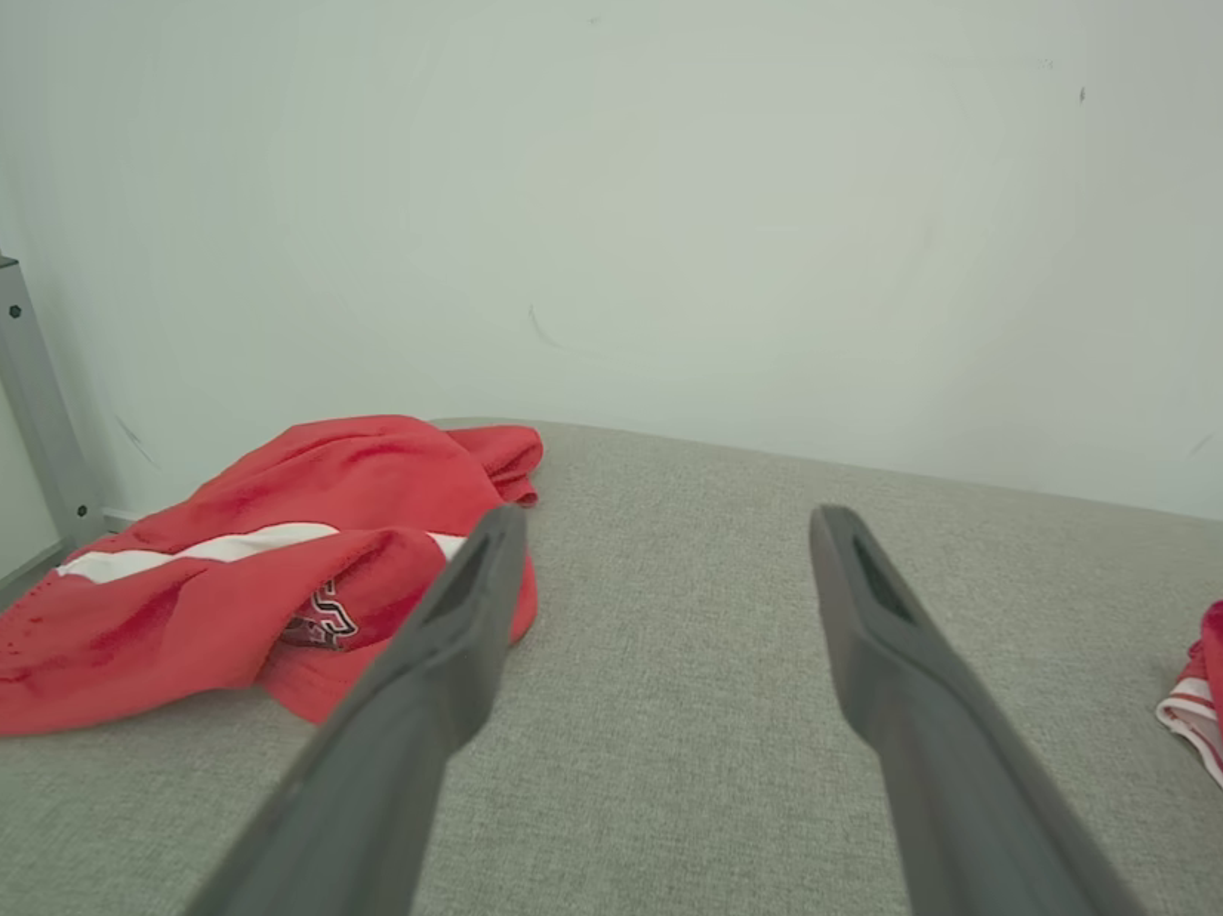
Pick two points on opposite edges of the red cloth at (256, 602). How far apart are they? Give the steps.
Physical span ≈ 24.1 cm
Endpoints: (28, 733), (539, 440)
Apparent span = √((539 - 28)² + (733 - 440)²) = 589 px
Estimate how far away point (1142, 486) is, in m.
0.58
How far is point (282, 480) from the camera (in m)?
0.32
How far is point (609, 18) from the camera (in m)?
0.50
